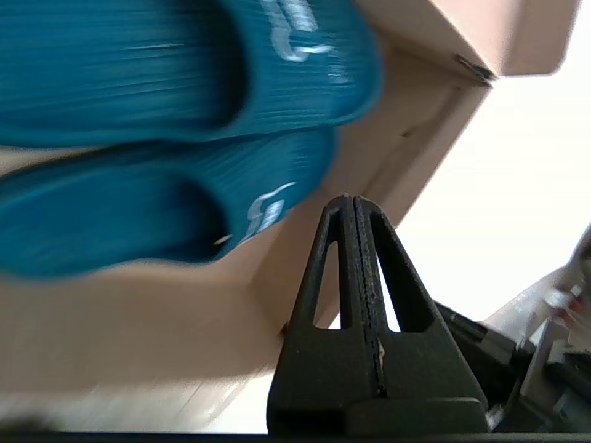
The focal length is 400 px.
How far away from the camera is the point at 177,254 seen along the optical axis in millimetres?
331

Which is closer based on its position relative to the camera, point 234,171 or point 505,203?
point 234,171

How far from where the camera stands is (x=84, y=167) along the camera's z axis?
0.918ft

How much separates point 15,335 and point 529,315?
91.9 centimetres

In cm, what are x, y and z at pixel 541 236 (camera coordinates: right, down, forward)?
(43.9, 2.7, 68.4)

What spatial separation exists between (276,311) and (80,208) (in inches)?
7.64

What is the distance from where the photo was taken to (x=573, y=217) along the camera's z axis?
0.707 meters

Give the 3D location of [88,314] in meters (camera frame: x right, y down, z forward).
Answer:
(-0.165, 0.075, 0.327)

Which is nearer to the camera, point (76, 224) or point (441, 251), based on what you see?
point (76, 224)

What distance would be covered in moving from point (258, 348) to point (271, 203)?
138mm

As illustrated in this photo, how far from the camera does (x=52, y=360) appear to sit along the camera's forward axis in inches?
11.07

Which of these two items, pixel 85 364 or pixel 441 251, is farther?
pixel 441 251

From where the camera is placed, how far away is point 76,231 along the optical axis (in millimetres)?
296

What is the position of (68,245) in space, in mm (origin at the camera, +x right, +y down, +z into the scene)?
(-164, 18, 298)

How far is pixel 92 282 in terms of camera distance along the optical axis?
1.173 feet

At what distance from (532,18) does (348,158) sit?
0.537 ft

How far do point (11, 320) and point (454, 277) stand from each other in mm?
556

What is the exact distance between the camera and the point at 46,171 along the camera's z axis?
281 millimetres

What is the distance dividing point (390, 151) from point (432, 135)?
3.6 centimetres

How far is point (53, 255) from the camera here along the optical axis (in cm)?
29.7

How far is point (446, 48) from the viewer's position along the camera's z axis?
26.5cm
